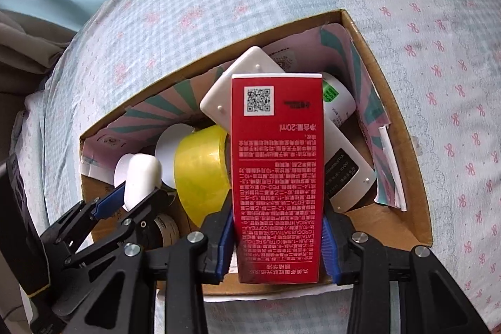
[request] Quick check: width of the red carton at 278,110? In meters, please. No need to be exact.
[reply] 0.04 meters or so.
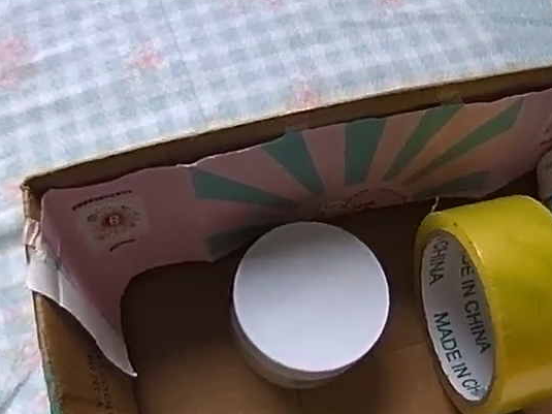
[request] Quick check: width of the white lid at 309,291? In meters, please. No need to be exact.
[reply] 0.07 meters or so.
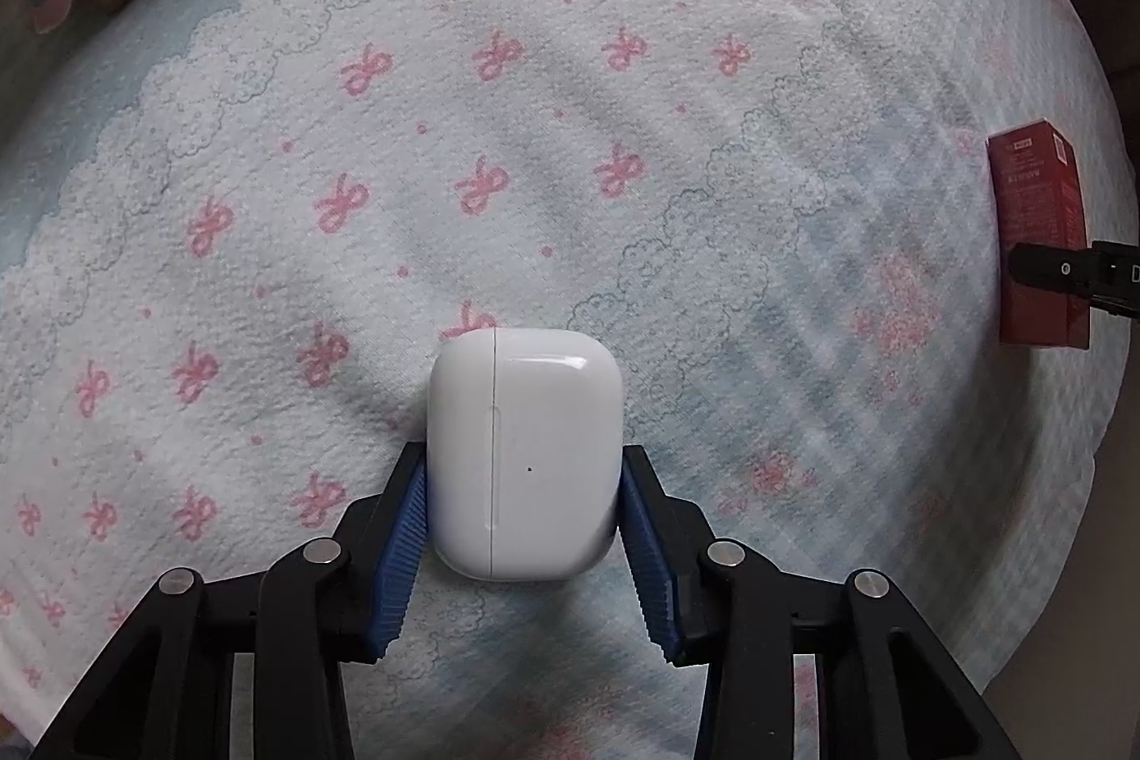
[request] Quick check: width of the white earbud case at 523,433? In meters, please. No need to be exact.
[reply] 0.04 meters or so.
